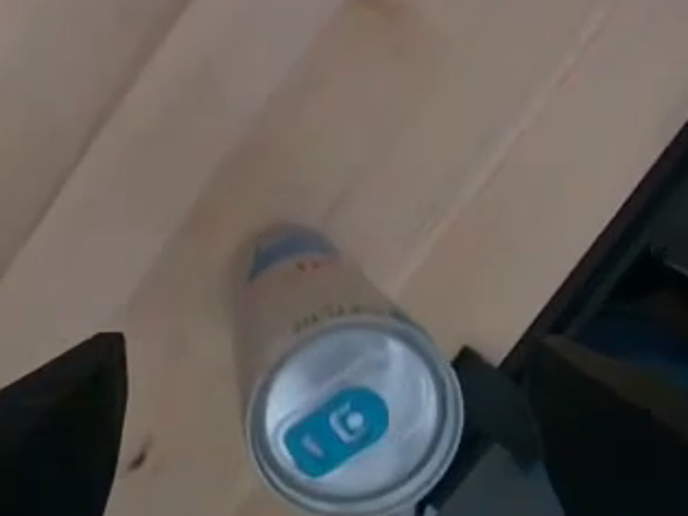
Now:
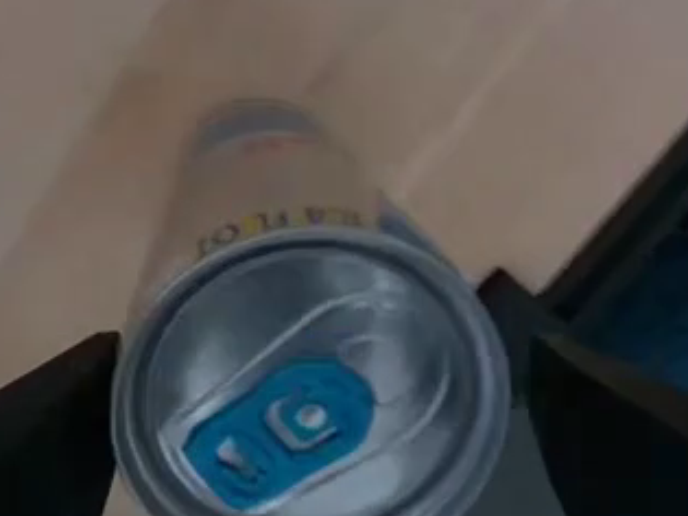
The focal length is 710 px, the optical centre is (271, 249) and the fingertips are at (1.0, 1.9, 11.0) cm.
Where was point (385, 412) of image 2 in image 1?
[394, 421]
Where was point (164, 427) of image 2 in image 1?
[275, 435]
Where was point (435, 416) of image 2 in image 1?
[421, 425]
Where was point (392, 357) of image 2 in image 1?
[397, 390]
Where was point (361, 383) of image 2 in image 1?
[381, 404]
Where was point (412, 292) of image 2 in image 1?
[409, 354]
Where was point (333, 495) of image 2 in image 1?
[371, 475]
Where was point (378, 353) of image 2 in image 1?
[390, 387]
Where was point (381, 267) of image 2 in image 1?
[392, 339]
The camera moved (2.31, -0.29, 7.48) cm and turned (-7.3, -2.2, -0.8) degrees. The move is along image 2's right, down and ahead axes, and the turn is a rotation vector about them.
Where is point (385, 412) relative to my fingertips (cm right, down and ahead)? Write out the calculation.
In image 1: (394, 421)
Lens distortion: small
With the camera's turn undone = (394, 421) rotated by (7.3, 2.2, 0.8) degrees = (417, 330)
Disparity in y = 330 - 412 = -82 px
Pixels from centre = 330 - 249 = 81 px
Depth = (focal length * move down - pixels from centre * move ahead) / disparity = (710 * (-0.29) - 81 * 7.48) / (-82) = (-205.9 - 605.88) / (-82) = -811.78 / (-82) = 9.9 cm
Right of the camera = (x - centre x) * depth / focal length = (385 - 271) * 9.9 / 710 = 1.6 cm
Down from the camera = (y - centre y) * depth / focal length = (412 - 249) * 9.9 / 710 = 2.3 cm
From the fingertips = (right, down, depth) - fingertips = (1.6, 2.3, 9.9) - (1.0, 1.9, 11.0) = (0.6, 0.4, -1.1) cm
Between the fingers? yes
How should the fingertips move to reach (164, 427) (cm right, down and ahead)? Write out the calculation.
In image 1: (275, 435)
Lens distortion: small
With the camera's turn undone = (275, 435) rotated by (7.3, 2.2, 0.8) degrees = (300, 341)
Disparity in x = 300 - 164 = 136 px
Pixels from centre = 300 - 271 = 29 px
Depth = (focal length * move right - pixels from centre * move ahead) / disparity = (710 * 2.31 - 29 * 7.48) / 136 = (1640.1 - 216.92) / 136 = 1423.18 / 136 = 10.5 cm
Right of the camera = (x - centre x) * depth / focal length = (164 - 271) * 10.5 / 710 = -1.6 cm
Down from the camera = (y - centre y) * depth / focal length = (427 - 249) * 10.5 / 710 = 2.6 cm
From the fingertips = (right, down, depth) - fingertips = (-1.6, 2.6, 10.5) - (1.0, 1.9, 11.0) = (-2.6, 0.7, -0.5) cm
Between the fingers? maybe
